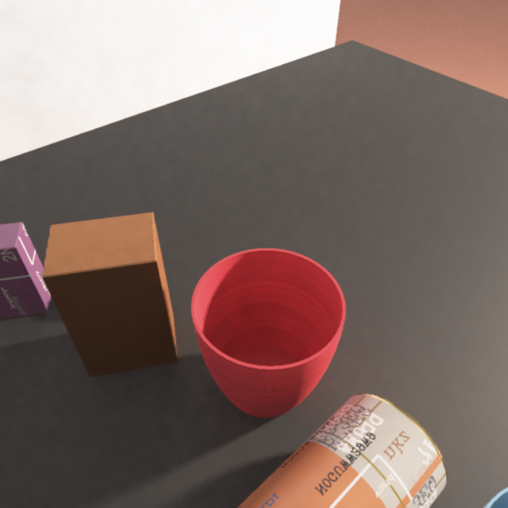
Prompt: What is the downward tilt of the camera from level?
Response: 45°

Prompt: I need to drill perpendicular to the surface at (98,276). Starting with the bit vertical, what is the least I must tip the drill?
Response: 90°

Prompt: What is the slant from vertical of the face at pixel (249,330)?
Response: 16°

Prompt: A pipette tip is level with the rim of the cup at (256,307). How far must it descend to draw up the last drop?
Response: 96 mm

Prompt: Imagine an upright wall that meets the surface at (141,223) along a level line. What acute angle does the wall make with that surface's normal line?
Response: 0°

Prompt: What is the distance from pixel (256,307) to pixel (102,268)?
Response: 131 mm

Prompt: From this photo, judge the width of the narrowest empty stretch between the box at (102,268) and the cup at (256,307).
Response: 24 mm

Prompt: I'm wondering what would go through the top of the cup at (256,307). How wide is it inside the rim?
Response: 96 mm

